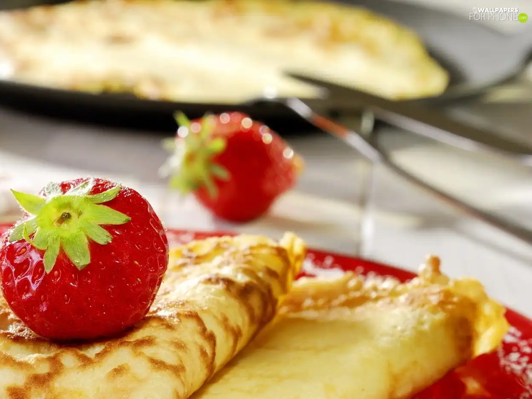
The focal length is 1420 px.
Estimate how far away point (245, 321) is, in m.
0.310
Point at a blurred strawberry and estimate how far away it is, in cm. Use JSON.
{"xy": [231, 164], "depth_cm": 48.3}
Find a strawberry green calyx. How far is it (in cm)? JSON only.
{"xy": [67, 221], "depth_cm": 28.2}
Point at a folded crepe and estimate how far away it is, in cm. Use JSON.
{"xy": [137, 372], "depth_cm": 27.8}
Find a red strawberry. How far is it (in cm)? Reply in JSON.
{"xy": [82, 260], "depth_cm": 28.1}
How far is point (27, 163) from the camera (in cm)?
55.7
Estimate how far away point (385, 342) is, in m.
0.317
